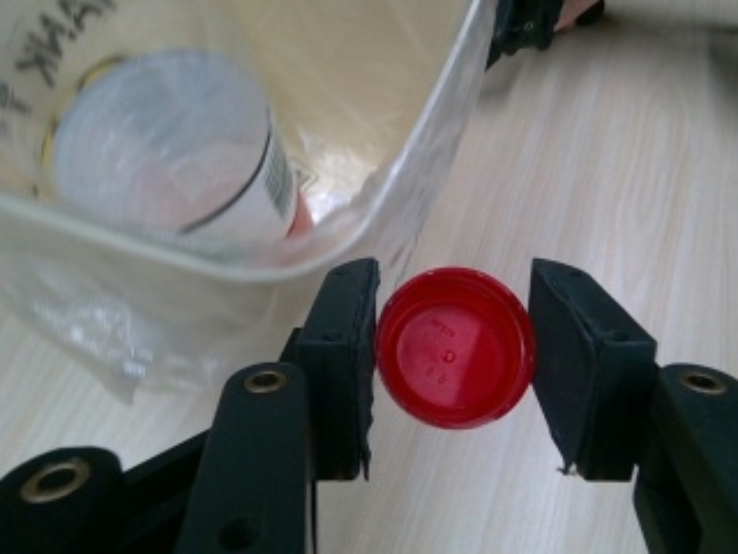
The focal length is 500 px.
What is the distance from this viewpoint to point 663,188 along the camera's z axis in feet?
0.965

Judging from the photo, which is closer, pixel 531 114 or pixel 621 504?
pixel 621 504

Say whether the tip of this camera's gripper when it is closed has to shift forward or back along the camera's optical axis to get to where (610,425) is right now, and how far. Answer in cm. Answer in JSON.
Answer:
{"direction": "back", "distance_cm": 3.8}

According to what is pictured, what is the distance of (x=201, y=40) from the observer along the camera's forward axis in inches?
10.04

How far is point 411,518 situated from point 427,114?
173 millimetres

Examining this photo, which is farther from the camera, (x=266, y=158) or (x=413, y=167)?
(x=266, y=158)

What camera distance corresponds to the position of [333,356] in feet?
0.250

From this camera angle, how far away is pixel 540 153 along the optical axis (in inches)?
12.20

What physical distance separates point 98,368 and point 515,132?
26.7 cm

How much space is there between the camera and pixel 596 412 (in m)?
0.074

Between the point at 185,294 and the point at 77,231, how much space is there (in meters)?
0.027

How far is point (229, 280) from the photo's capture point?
0.374 ft

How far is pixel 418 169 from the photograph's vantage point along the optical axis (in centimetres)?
14.2

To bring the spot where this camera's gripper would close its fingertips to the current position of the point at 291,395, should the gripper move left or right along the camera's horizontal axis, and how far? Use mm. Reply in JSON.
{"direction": "left", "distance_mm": 30}

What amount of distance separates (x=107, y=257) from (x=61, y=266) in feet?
0.092

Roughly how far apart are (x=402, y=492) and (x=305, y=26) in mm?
219

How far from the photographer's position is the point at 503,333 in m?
0.093

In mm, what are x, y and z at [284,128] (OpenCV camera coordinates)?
(-48, -87, 297)

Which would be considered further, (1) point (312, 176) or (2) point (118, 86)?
(1) point (312, 176)

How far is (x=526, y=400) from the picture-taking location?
0.785 ft

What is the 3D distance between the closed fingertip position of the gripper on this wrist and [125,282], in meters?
0.084

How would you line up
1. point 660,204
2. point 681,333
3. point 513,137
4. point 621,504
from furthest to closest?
point 513,137 > point 660,204 > point 681,333 > point 621,504

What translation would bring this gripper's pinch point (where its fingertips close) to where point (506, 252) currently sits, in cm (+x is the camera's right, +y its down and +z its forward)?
(5.8, -2.1, 16.6)

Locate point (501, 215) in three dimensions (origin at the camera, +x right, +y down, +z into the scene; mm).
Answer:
(79, -36, 290)

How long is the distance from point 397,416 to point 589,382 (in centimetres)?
17.4

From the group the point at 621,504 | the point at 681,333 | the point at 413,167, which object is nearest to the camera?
the point at 413,167

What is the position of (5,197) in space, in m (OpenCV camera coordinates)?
(-0.085, -0.019, 0.125)
